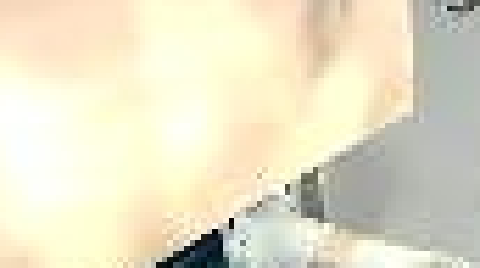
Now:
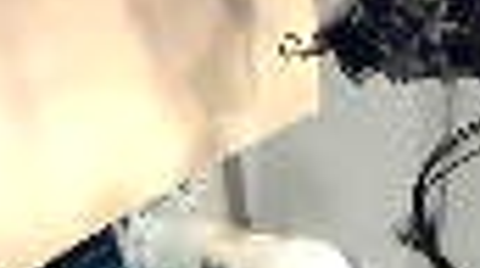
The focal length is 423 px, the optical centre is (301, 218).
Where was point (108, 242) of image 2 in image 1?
[209, 244]
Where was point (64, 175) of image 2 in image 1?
[177, 178]
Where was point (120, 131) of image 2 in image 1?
[230, 133]
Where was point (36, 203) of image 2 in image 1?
[150, 206]
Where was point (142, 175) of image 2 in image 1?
[249, 178]
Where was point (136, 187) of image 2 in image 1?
[244, 189]
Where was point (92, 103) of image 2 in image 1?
[205, 105]
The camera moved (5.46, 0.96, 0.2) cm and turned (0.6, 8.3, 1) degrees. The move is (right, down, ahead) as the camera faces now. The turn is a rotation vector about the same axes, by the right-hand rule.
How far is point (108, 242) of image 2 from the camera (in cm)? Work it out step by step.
In image 1: (209, 244)
Lens distortion: too large to triangulate
Depth by eye ~ 49.9 cm
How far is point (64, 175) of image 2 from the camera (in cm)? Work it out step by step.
In image 1: (177, 178)
Lens distortion: too large to triangulate
Depth by eye ~ 38.9 cm
